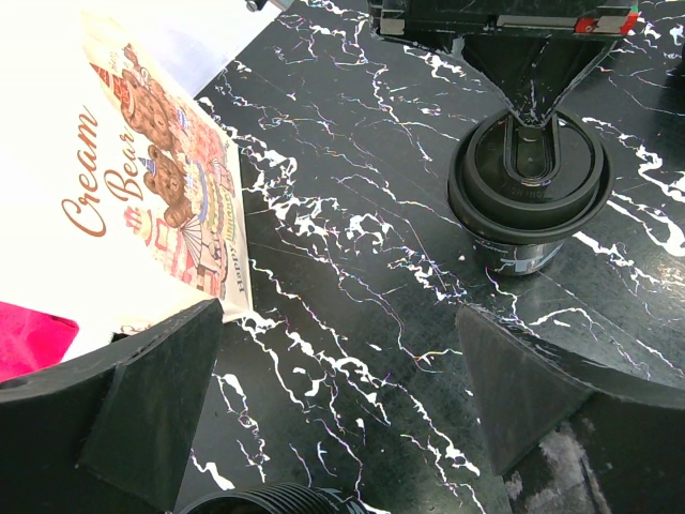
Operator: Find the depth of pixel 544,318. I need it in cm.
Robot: Looks like 30.8 cm.
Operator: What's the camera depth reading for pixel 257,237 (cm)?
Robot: Somewhere near 42.5 cm.
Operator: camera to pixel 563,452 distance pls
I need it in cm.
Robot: The depth is 8.0 cm.
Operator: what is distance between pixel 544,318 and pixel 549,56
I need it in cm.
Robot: Looks like 18.9 cm.
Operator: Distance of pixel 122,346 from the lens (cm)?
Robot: Approximately 9.8 cm.
